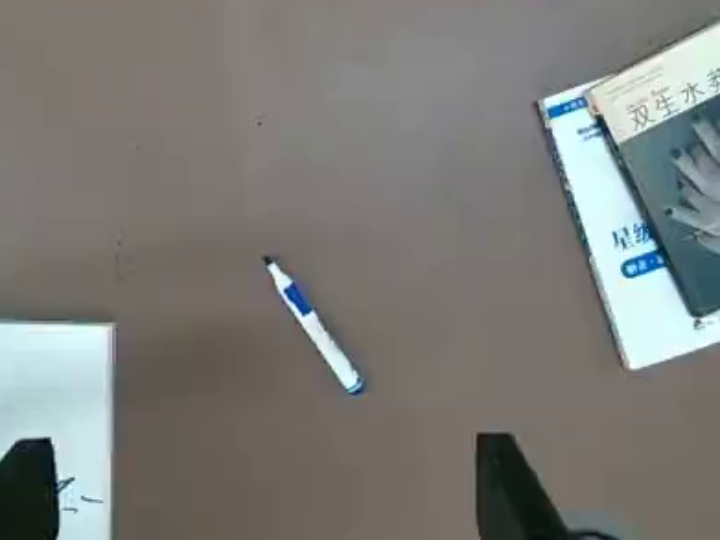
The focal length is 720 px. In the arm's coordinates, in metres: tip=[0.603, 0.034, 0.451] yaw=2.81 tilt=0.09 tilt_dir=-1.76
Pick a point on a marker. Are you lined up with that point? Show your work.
Marker: pixel (286, 286)
Where the gripper would land: (310, 239)
Offset right in the picture ≈ -0.020 m
Offset up in the picture ≈ -0.038 m
Picture right, in the arm's axes = (cos(yaw), sin(yaw)) = (cos(2.81), sin(2.81)) = (-0.946, 0.326)
Picture up, in the arm's axes = (-sin(yaw), cos(yaw)) = (-0.326, -0.946)
Move = offset right × picture right + offset up × picture up = -0.020 × (-0.946, 0.326) + (-0.038) × (-0.326, -0.946) = (0.031, 0.029) m
Target = tip + move = (0.603, 0.034) + (0.031, 0.029) = (0.634, 0.063) m
Distance to move = √(0.031² + 0.029²) = 0.042 m
Lined up (within 0.02 m)? 0.042 ≥ 0.02, so no
